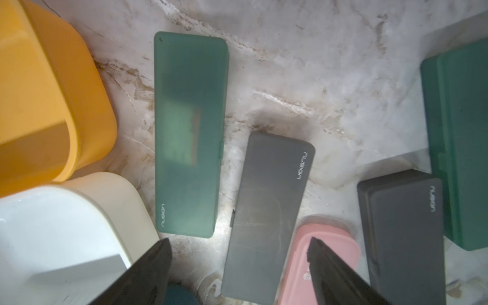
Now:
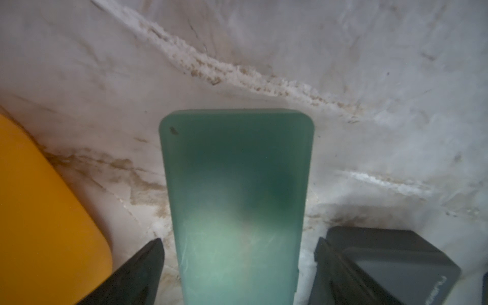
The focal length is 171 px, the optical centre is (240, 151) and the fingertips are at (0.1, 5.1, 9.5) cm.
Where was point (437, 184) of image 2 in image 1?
[315, 107]
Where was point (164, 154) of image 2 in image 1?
[154, 61]
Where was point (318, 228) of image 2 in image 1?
[244, 131]
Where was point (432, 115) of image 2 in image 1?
[306, 61]
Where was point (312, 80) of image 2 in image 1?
[239, 34]
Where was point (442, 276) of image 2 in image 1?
[305, 152]
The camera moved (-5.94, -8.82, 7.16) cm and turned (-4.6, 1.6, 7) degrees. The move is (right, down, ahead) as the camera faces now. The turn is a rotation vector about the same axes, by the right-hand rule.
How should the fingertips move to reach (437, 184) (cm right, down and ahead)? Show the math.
Same point in image 1: (315, 107)
Lens distortion: small
With the camera's turn undone = (315, 107) rotated by (4.6, -1.6, -7) degrees = (304, 84)
Disparity in x = 304 - 437 = -133 px
Pixels from centre = 304 - 240 = 64 px
Depth = (focal length × move right - pixels from centre × move ahead) / disparity = (171 × (-5.94) - 64 × 7.16) / (-133) = (-1015.74 - 458.24) / (-133) = -1473.98 / (-133) = 11.1 cm
Right of the camera ≈ 12.9 cm
Down from the camera ≈ 2.0 cm
Offset = (right, down, depth) - fingertips = (12.9, 2.0, 11.1) - (0.1, 5.1, 9.5) = (12.8, -3.1, 1.6) cm
Would the fingertips close on that exact spot? no
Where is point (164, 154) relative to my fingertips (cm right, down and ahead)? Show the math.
Same point in image 1: (154, 61)
Lens distortion: small, but non-square pixels can throw off triangulation
Depth ≈ 7.9 cm
Right of the camera = (x - centre x) × depth / focal length = (164 - 240) × 7.9 / 171 = -3.5 cm
Down from the camera = (y - centre y) × depth / focal length = (154 - 151) × 7.9 / 171 = 0.1 cm
Offset = (right, down, depth) - fingertips = (-3.5, 0.1, 7.9) - (0.1, 5.1, 9.5) = (-3.6, -5.0, -1.6) cm
Would the fingertips close on that exact spot? no
